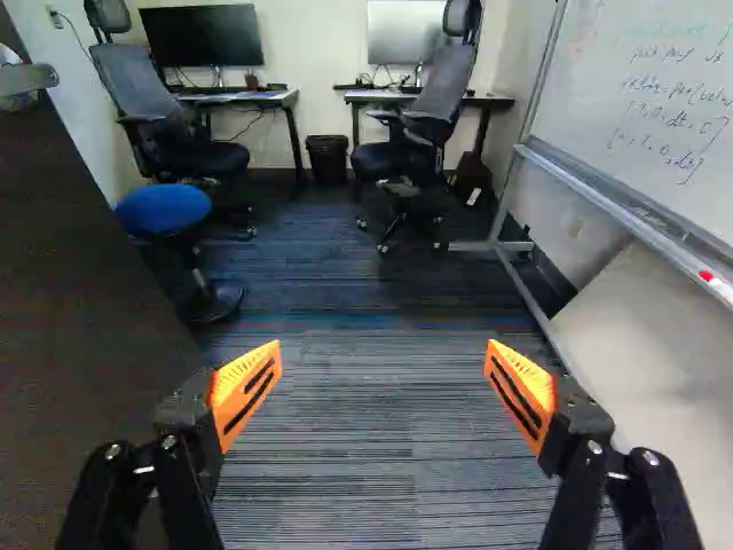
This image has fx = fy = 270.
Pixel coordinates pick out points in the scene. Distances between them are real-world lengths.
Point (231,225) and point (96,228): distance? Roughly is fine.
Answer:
Just about 174 cm.
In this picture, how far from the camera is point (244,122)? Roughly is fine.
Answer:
About 251 cm from the camera.
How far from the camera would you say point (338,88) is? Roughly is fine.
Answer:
Somewhere near 225 cm.
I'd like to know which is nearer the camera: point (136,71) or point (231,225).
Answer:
Point (136,71) is closest.
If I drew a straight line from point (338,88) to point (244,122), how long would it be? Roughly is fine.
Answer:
95 cm or so.
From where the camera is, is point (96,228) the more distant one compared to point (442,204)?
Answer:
No.
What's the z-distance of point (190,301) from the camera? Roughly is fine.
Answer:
130 cm.
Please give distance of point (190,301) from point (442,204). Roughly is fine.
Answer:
About 194 cm, straight-line.
